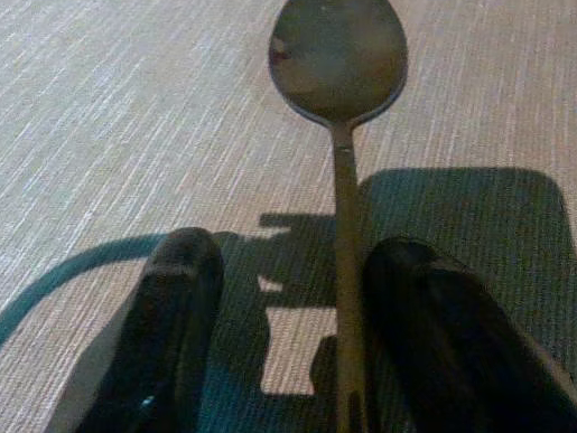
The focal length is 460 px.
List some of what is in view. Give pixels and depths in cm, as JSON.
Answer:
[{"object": "spoon", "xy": [338, 64], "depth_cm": 14.5}]

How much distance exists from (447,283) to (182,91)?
0.346ft

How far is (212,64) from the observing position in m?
0.15

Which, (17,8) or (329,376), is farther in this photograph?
(17,8)

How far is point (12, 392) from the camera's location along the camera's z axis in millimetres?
96

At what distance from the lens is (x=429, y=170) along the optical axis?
0.410 ft

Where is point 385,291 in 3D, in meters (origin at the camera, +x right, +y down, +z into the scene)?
(0.019, 0.015, 0.092)

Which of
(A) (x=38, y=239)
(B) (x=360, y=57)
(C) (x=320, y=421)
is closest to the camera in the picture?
(C) (x=320, y=421)

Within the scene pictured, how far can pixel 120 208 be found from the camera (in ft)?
0.40

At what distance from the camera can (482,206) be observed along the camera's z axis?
4.68 inches

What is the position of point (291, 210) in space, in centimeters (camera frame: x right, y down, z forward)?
(0.1, -0.1, 11.9)

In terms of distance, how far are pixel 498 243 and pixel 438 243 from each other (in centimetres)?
1.4

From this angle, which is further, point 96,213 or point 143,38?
point 143,38

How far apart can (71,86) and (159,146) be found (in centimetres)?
4.5

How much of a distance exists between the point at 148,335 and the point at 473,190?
0.301ft

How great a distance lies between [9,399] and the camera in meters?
0.10

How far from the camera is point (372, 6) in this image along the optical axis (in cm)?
15.6

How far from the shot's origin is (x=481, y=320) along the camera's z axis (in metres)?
0.07
